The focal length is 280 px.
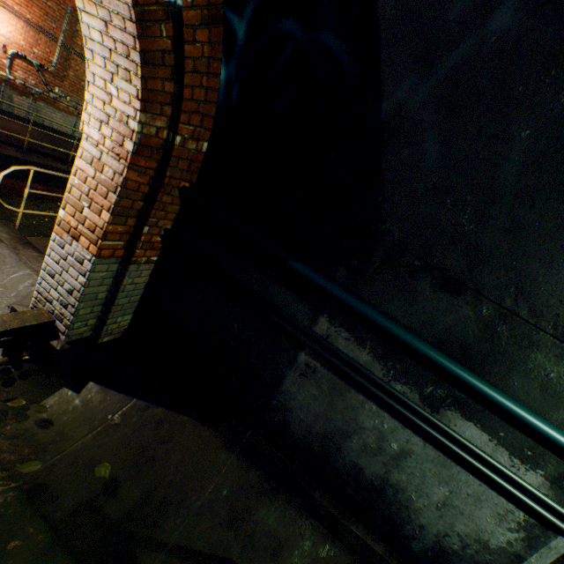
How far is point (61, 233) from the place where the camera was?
2.95 m

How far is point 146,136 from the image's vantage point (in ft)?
8.14

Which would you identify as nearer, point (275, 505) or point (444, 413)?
point (444, 413)

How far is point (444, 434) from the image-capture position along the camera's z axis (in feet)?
8.21

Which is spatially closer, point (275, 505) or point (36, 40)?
point (275, 505)

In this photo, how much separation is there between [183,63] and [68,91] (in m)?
11.6

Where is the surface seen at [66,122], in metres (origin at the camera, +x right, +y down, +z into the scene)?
(-8.08, -6.00, 10.57)

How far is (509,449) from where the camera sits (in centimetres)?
234

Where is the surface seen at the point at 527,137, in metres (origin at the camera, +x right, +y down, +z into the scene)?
(1.44, -0.85, 1.65)

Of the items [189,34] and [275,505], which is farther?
[275,505]

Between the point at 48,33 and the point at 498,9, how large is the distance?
508 inches

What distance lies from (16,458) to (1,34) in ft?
38.6

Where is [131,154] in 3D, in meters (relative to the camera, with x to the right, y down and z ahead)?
(-1.32, -1.12, 2.48)

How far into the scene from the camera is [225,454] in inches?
121

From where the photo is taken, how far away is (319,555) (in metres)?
2.71

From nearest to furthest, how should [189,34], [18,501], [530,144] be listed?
[530,144], [189,34], [18,501]

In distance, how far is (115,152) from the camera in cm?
255

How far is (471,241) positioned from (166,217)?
2.87m

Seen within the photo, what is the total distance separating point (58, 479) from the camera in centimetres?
243

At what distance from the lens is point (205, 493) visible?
9.18ft

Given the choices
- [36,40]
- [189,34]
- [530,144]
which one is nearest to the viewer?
[530,144]

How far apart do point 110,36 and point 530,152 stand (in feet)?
9.96

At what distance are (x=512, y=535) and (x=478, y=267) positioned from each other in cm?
234
